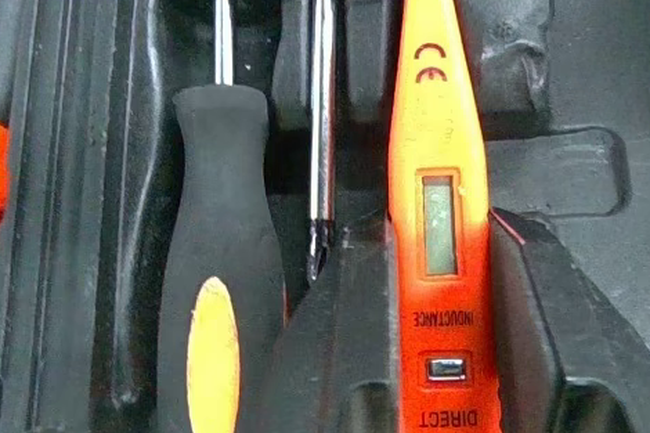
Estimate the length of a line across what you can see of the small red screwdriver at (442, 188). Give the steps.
Real size: about 1.6 cm
Endpoints: (389, 190), (489, 187)
Size in pixels = sqrt((489 - 389)^2 + (190 - 187)^2) = 100 px
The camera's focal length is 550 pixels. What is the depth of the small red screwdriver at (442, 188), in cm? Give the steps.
Depth = focal length * real size / size in pixels = 550 * 1.6 / 100 = 8.8 cm
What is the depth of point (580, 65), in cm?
11.3
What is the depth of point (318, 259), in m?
0.101
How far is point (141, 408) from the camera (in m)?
0.094
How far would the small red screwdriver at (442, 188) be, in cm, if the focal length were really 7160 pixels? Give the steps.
Depth = focal length * real size / size in pixels = 7160 * 1.6 / 100 = 114.6 cm
